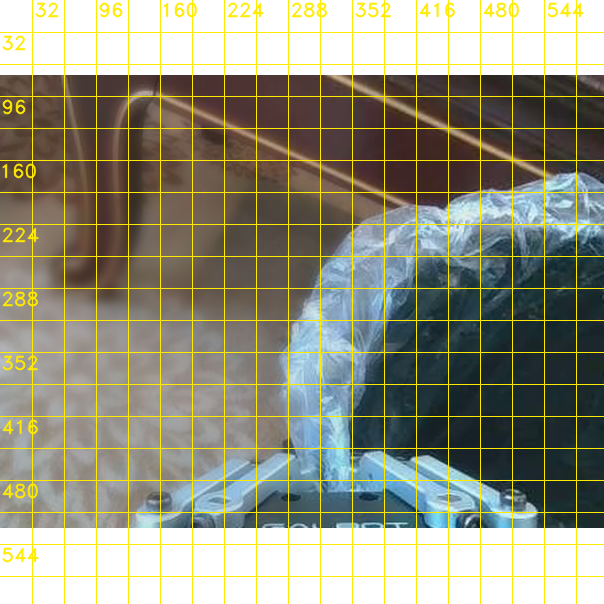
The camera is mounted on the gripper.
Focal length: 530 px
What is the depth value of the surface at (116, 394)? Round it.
Roughly 64cm
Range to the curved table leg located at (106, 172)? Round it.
Roughly 63cm
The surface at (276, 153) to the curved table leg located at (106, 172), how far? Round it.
Roughly 21cm
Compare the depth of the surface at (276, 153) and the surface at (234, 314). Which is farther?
The surface at (234, 314)
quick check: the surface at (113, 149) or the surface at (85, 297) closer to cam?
The surface at (113, 149)
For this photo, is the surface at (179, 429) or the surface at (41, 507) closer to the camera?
The surface at (41, 507)
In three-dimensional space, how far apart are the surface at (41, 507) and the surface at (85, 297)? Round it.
Roughly 32cm
